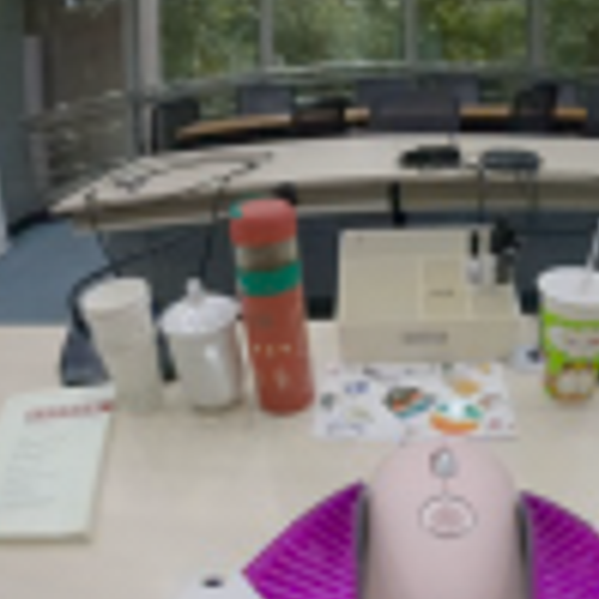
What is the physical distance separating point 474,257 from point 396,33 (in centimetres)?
461.7

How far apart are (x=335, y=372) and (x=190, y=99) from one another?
175.11 inches

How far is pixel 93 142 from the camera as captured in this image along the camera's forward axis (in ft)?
16.36

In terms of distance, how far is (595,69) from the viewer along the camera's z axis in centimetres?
445.4

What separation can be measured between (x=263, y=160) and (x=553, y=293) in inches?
66.21

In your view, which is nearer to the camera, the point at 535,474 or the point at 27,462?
the point at 535,474

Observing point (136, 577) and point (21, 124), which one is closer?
point (136, 577)

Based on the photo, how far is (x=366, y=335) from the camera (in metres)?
0.63

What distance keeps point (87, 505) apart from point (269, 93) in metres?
4.16

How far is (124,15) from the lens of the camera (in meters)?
4.43

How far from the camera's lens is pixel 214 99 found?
4.88 metres

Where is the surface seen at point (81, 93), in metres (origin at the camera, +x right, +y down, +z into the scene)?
(-2.350, -2.007, 4.769)

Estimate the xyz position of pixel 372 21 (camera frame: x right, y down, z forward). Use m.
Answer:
(0.551, -2.629, 4.505)

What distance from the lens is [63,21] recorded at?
4.45 m

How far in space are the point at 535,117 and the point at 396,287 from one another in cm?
247.1

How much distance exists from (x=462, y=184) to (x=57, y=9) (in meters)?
4.99

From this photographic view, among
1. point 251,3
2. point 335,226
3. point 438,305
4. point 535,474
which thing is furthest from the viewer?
point 251,3

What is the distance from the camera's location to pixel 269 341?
0.53m

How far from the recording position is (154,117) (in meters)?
4.42

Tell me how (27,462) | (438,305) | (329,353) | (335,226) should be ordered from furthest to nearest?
(335,226), (329,353), (438,305), (27,462)

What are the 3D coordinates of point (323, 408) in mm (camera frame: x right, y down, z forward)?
(23, 117, 568)

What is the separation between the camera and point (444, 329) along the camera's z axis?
607 mm
